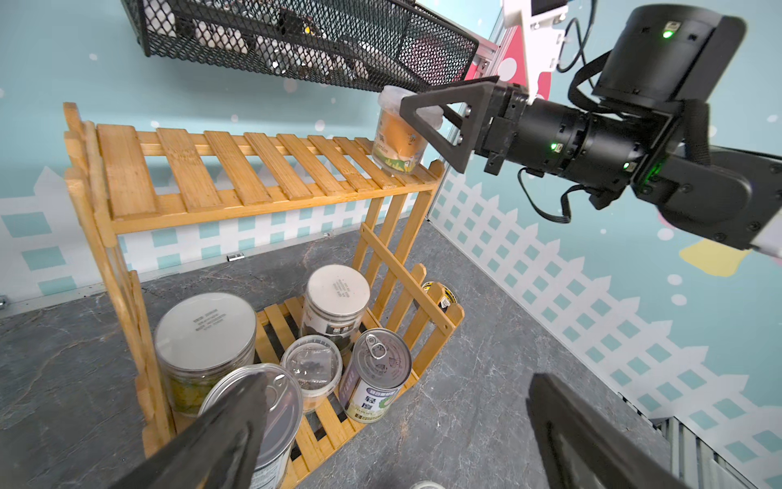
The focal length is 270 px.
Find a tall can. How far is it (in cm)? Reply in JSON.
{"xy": [376, 375], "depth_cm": 31.0}
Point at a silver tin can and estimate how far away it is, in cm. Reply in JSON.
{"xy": [338, 287], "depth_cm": 36.3}
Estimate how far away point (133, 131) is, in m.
0.193
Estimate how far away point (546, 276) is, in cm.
68.9
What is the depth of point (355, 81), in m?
0.305
